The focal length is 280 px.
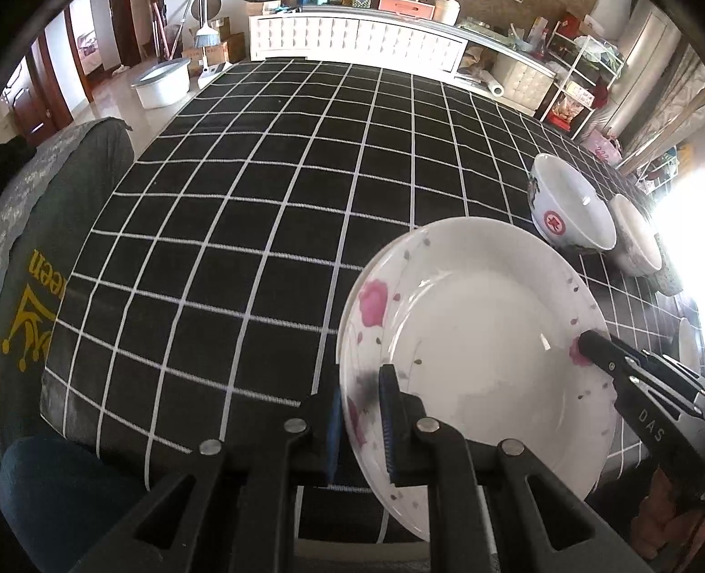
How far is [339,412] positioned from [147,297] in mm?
162

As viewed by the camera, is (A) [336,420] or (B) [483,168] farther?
(B) [483,168]

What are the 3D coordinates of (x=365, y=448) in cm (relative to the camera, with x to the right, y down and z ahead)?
(0.5, 6.2, 9.4)

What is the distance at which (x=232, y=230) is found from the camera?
0.617 ft

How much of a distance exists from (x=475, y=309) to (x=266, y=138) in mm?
239

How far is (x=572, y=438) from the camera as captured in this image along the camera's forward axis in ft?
0.380

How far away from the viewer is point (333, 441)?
72 mm

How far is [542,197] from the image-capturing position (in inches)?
7.25

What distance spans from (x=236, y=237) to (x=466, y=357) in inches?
6.71

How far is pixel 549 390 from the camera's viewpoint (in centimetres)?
13.9

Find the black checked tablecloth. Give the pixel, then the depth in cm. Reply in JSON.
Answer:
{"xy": [266, 221], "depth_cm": 19.4}

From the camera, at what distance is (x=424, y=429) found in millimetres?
72

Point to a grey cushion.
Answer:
[39, 267]

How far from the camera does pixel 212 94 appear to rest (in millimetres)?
281

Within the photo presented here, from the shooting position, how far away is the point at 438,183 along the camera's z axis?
0.764 feet

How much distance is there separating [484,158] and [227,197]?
10.54 inches

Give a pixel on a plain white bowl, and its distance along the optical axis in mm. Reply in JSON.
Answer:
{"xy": [569, 208], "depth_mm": 219}

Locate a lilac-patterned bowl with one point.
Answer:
(635, 235)

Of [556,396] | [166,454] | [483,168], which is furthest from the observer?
[483,168]

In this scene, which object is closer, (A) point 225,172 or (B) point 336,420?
(B) point 336,420

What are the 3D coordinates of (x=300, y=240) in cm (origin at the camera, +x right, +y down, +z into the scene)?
(-3.6, -3.2, 19.0)
